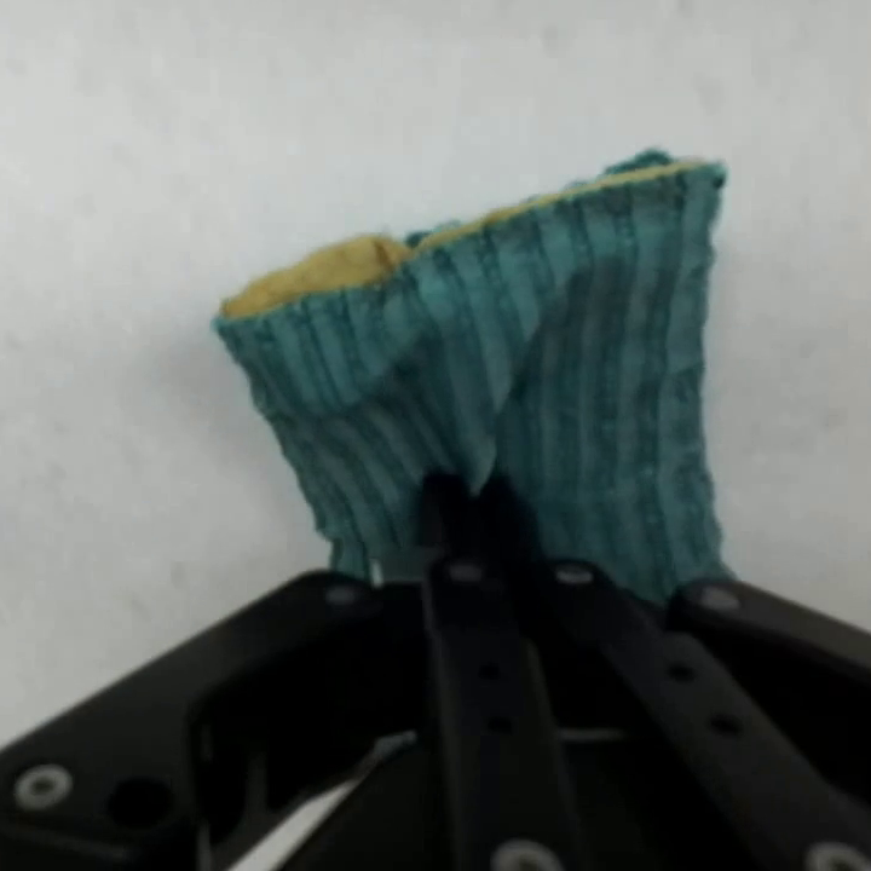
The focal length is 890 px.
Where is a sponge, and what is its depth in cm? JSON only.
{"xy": [476, 349], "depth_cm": 14.3}
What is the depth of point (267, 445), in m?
0.181
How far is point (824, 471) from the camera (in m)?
0.165
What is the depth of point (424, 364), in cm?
14.7
